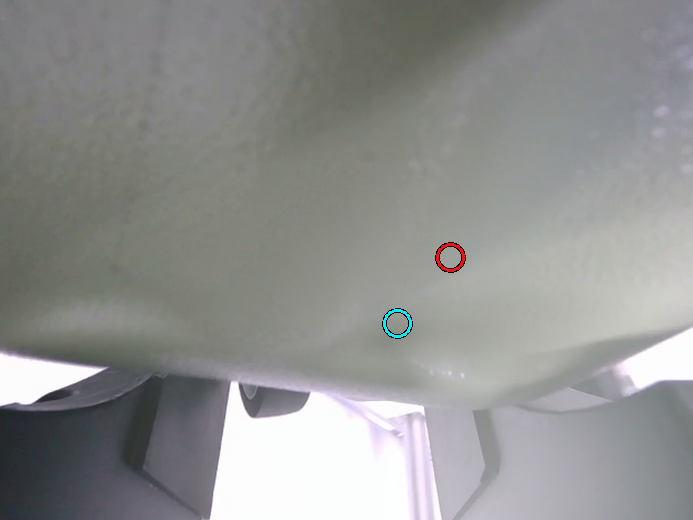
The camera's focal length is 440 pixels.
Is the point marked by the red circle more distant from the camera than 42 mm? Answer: Yes.
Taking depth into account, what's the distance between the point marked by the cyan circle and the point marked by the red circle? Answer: 15 mm.
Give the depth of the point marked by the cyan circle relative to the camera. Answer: 77 mm.
